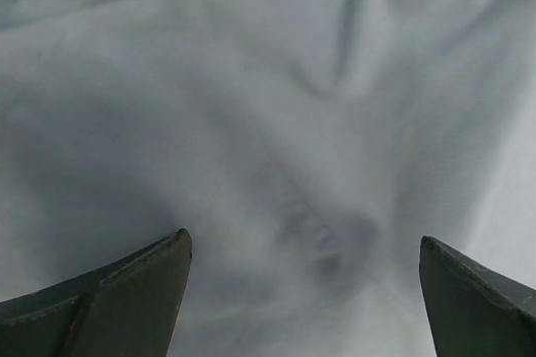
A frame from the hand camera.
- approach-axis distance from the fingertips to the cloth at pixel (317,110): 5.7 cm
